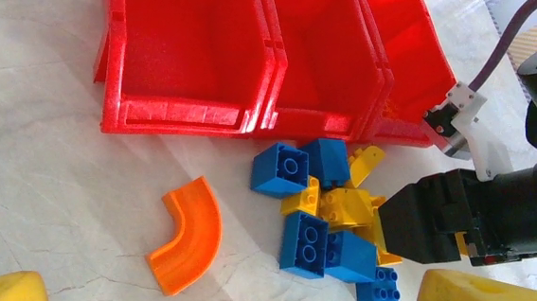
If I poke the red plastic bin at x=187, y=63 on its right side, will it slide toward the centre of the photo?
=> no
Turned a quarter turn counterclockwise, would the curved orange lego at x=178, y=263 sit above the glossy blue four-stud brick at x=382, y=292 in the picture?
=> no
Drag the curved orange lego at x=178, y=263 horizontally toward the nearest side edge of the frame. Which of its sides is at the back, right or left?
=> right
